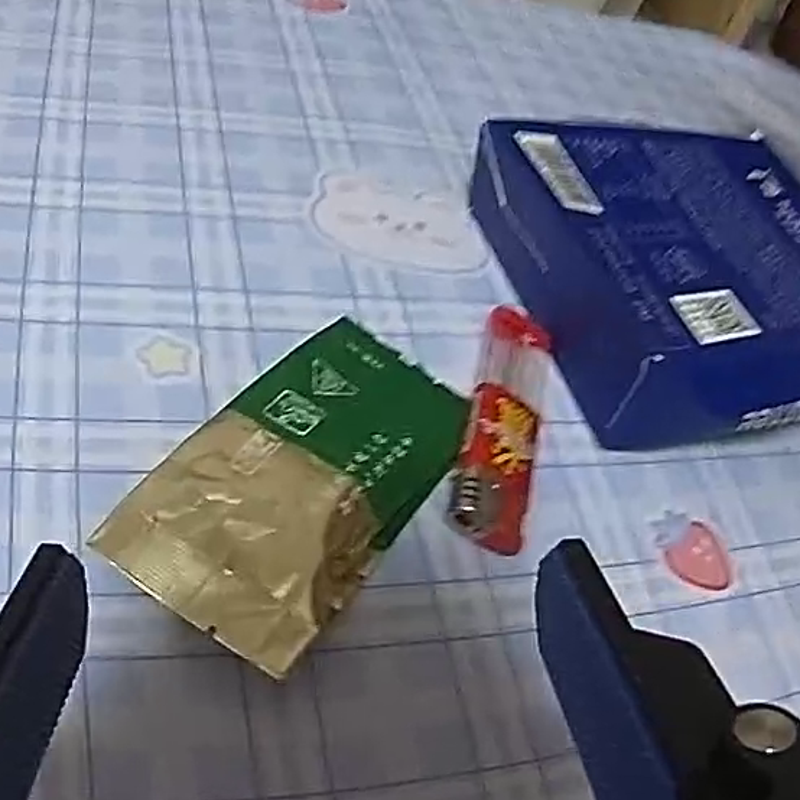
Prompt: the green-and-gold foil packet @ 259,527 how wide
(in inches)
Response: 2.1 in

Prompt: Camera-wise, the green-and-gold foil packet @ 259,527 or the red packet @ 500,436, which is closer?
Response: Should be the green-and-gold foil packet.

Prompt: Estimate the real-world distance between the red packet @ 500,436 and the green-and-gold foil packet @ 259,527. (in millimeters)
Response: It's about 75 mm.

